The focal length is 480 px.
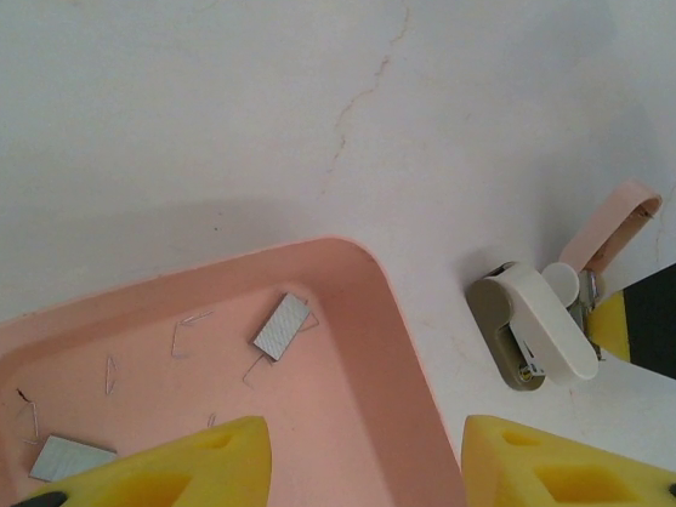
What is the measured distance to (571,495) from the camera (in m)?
0.069

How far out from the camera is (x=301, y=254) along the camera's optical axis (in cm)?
17.2

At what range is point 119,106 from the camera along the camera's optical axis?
0.189 metres

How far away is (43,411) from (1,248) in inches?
2.15

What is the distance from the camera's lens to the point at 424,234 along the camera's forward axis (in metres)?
0.244

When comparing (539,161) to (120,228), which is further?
(539,161)

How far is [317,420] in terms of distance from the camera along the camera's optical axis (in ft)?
0.623

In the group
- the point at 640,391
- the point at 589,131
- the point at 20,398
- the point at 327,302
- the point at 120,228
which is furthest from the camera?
the point at 589,131

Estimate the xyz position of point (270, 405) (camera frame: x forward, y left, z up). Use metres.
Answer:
(0.183, 0.026, -0.058)

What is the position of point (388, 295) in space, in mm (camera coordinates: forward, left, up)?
(173, -19, -15)

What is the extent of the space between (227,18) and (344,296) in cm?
14.1

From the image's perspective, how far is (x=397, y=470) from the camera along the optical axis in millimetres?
193

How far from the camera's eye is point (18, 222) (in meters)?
0.163

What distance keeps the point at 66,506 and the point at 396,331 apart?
0.410 feet

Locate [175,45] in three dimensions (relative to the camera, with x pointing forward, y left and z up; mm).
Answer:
(208, 69, 89)

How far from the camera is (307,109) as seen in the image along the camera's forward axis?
23.1 cm

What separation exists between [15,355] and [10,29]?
4.65 inches

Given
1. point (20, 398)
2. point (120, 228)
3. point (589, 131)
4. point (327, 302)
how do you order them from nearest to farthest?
point (20, 398) → point (120, 228) → point (327, 302) → point (589, 131)

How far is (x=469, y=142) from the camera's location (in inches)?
11.02

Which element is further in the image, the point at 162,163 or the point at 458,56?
the point at 458,56

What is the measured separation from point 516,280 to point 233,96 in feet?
0.510

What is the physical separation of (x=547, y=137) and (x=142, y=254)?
10.63 inches
